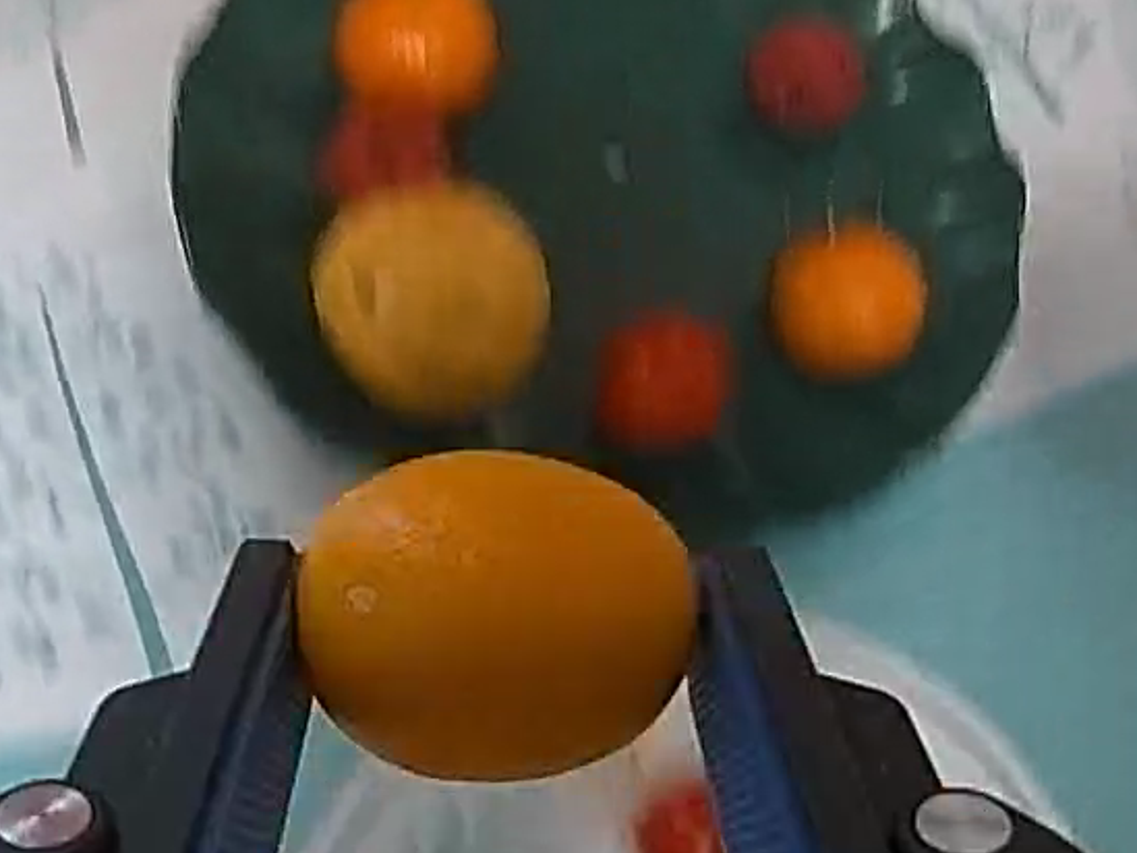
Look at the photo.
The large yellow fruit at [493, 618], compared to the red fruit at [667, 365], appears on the left side in the image.
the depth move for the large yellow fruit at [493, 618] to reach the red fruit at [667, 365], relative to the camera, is farther
